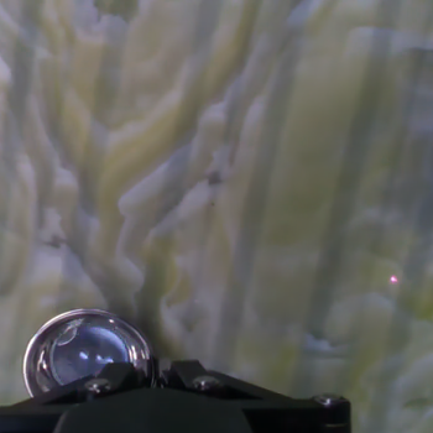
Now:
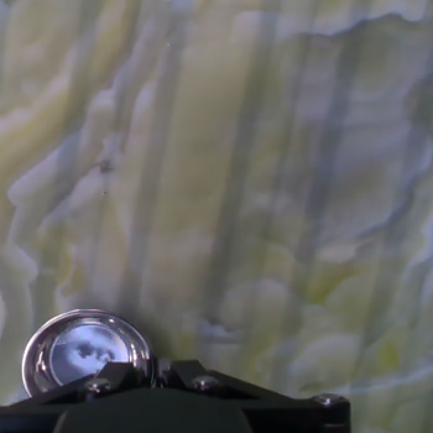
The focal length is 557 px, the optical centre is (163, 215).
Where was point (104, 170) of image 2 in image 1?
[212, 181]
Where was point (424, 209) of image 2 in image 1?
out of view
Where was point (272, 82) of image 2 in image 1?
[384, 96]
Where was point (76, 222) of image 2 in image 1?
[183, 233]
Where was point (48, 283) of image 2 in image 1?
[155, 294]
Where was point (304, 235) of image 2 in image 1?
[413, 250]
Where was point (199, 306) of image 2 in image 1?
[304, 319]
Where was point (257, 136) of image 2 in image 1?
[368, 150]
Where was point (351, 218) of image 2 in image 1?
out of view
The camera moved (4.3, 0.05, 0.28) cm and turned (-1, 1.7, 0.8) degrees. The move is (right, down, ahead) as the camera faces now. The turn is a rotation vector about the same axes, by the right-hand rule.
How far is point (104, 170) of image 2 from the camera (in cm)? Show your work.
In image 1: (212, 181)
Lens distortion: small
Corrected for the turn = (212, 181) rotated by (1, -1.7, -0.8) degrees = (195, 171)
Shift in x = 195 - 104 = 91 px
Pixels from centre = 195 - 163 = 32 px
Depth = (focal length · move right - pixels from centre · move ahead) / shift = (557 · 4.3 - 32 · 0.28) / 91 = (2395.1 - 8.96) / 91 = 2386.14 / 91 = 26.2 cm
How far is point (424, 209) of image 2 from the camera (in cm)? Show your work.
In image 1: out of view, so can't triangulate
Estimated depth ≈ 26.7 cm
